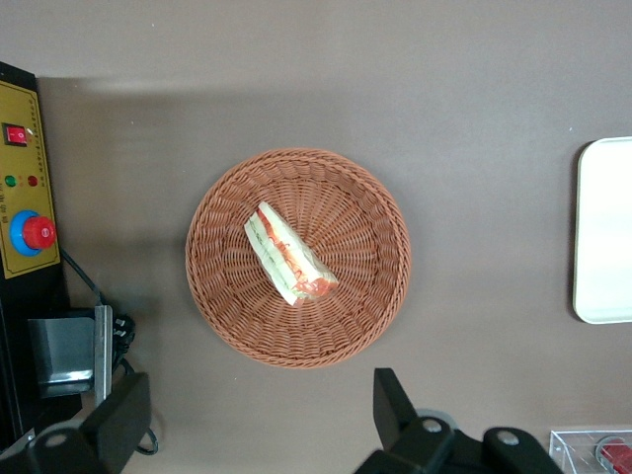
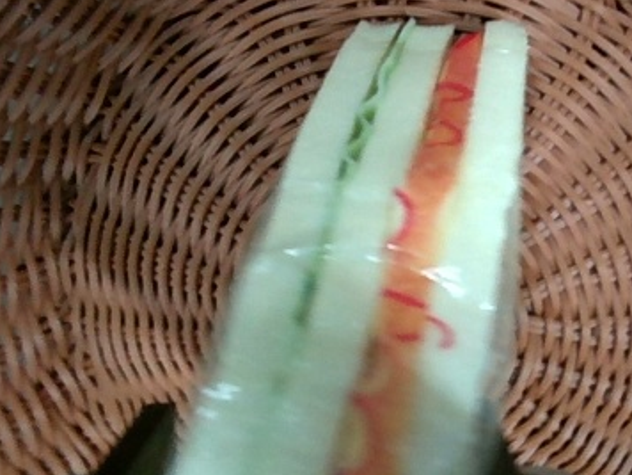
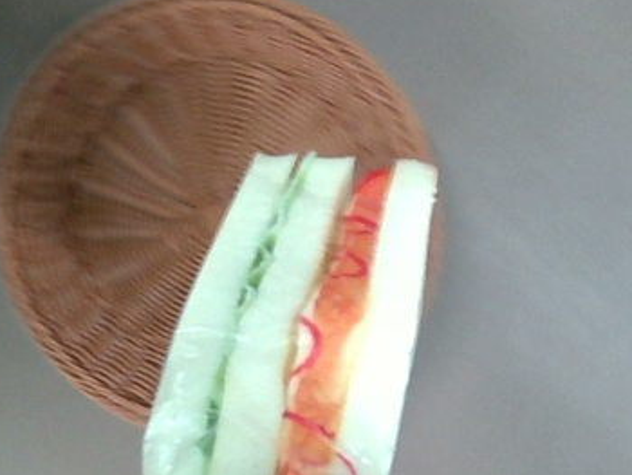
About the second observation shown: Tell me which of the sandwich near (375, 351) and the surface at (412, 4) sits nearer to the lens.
The sandwich near (375, 351).

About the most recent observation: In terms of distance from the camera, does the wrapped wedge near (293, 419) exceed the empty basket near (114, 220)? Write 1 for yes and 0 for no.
0

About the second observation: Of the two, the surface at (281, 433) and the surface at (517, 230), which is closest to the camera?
The surface at (281, 433).

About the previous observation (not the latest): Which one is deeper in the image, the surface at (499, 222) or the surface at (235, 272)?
The surface at (235, 272).

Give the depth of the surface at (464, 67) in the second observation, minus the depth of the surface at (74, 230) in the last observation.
-13.7 in.

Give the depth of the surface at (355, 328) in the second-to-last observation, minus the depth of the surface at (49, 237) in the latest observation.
-14.6 in.

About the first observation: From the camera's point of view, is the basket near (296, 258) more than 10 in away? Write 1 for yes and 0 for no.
1

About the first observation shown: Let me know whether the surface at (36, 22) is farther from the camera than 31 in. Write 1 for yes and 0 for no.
0

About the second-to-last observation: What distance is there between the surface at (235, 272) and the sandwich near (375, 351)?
3.8 in.

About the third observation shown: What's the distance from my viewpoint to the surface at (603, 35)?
18.5 in.

